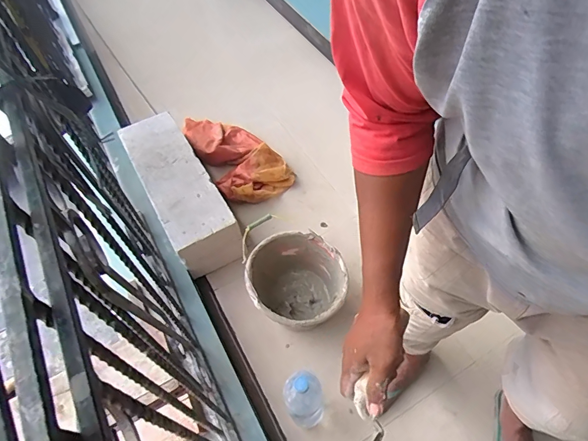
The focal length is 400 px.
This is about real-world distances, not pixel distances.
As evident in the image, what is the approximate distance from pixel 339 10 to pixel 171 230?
3.305 feet

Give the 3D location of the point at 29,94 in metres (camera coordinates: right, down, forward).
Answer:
(-0.366, -0.174, 0.577)

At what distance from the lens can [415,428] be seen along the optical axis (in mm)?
1071

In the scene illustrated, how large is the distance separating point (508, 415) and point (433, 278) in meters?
0.642

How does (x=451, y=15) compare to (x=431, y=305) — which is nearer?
(x=451, y=15)

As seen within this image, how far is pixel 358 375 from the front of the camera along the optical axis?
493 millimetres

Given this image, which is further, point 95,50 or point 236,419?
point 95,50

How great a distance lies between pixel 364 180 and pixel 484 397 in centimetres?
91.0

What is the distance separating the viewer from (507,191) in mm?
286

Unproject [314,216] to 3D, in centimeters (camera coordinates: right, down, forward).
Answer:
(7.5, -1.3, 146.4)

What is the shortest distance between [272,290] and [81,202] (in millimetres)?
743

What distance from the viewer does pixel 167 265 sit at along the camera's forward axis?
1312 millimetres

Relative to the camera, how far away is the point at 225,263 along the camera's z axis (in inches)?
54.31

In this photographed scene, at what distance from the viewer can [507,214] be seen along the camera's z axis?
13.48 inches

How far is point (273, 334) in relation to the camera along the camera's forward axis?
1.240 meters

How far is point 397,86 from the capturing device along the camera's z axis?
34.7 centimetres

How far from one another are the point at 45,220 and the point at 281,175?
3.846 feet

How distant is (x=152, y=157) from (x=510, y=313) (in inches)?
48.07

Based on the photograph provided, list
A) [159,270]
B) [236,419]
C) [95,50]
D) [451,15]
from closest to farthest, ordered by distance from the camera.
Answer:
[451,15] → [236,419] → [159,270] → [95,50]

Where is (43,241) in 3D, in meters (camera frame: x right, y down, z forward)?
(-0.232, 0.019, 0.385)

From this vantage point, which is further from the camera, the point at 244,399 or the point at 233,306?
the point at 233,306

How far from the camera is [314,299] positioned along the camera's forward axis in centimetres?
126.6

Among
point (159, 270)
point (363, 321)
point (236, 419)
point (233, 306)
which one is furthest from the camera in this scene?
point (233, 306)
